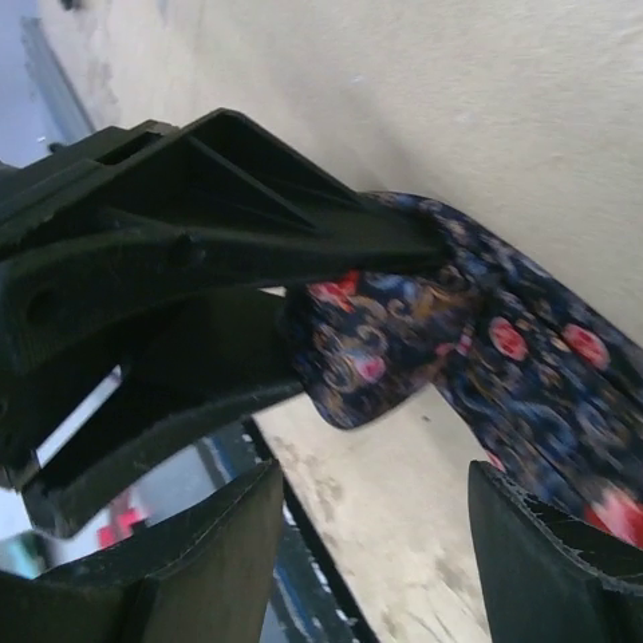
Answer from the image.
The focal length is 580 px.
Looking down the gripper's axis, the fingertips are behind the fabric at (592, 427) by 0.4 inches.
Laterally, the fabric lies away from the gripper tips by 2.3 inches to the right.
